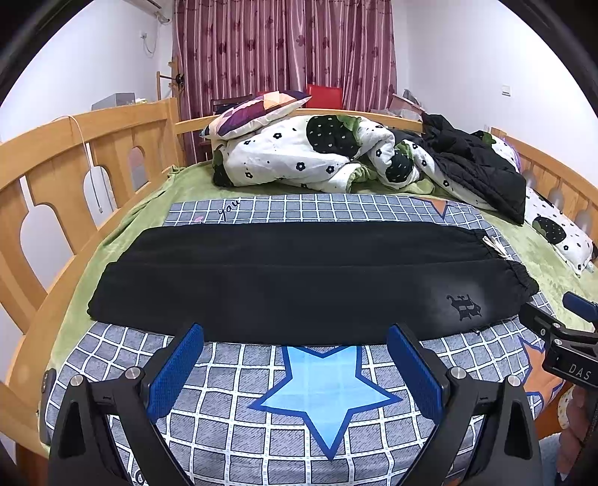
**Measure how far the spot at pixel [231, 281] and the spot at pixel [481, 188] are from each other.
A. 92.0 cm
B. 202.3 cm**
A. 92.0 cm

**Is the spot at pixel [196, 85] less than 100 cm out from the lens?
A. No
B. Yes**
A. No

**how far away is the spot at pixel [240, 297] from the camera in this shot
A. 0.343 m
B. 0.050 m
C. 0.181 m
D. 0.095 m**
A. 0.343 m

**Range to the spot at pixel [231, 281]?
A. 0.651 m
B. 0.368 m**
B. 0.368 m

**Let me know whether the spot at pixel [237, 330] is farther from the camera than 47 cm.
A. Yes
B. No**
B. No

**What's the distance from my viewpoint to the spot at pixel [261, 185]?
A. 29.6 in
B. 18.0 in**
A. 29.6 in

